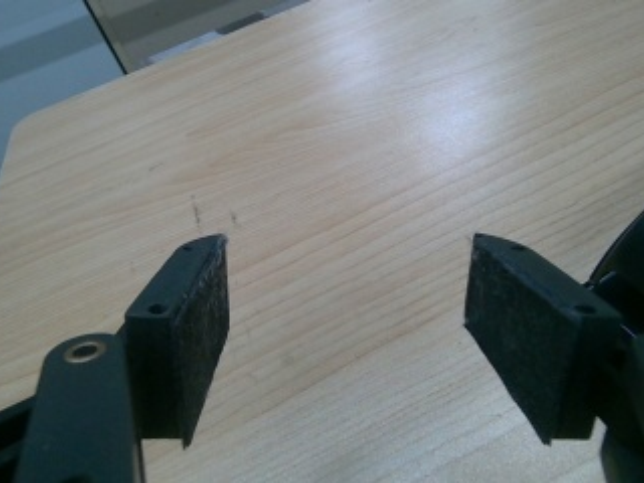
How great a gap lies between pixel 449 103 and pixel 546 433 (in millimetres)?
247

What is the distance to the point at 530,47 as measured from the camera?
314 mm

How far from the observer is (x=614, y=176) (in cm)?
21.5

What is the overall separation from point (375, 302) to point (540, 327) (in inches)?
4.65

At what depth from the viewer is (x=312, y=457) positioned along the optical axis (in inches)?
6.07

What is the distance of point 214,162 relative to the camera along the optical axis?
0.299 meters

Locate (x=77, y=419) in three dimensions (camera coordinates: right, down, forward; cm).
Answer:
(-3.0, 2.2, 5.2)

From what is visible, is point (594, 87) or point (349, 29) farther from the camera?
point (349, 29)

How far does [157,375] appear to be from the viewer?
0.070 m

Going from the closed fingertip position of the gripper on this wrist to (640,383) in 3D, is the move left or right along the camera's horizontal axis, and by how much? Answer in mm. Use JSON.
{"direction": "right", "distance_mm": 39}

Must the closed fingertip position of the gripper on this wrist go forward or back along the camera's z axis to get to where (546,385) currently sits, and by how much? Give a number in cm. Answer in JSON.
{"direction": "back", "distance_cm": 3.8}

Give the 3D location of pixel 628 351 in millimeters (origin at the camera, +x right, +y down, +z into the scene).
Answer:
(45, 16, 66)

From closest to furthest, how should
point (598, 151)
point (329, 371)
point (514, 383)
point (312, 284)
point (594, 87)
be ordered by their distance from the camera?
1. point (514, 383)
2. point (329, 371)
3. point (312, 284)
4. point (598, 151)
5. point (594, 87)

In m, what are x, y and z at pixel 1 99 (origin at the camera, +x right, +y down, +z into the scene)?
(-0.900, -0.398, 1.175)

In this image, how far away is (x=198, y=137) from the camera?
0.328 m

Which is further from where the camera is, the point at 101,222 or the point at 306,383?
the point at 101,222

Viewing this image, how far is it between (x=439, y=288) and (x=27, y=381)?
0.651 ft

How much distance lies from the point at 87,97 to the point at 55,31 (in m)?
0.943

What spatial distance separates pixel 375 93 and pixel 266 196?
0.394 ft

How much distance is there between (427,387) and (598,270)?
0.228 ft

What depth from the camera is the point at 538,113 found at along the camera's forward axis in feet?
0.855

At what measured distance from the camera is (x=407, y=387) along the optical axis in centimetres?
16.5

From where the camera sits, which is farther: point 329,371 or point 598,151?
point 598,151

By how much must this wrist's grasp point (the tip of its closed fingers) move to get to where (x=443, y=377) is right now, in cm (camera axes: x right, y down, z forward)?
(4.1, 4.3, 5.1)

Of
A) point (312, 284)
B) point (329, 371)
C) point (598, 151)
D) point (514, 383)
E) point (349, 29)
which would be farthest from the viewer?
point (349, 29)

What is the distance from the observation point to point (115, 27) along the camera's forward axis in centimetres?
122.3

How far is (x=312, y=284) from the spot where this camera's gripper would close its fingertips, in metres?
0.095
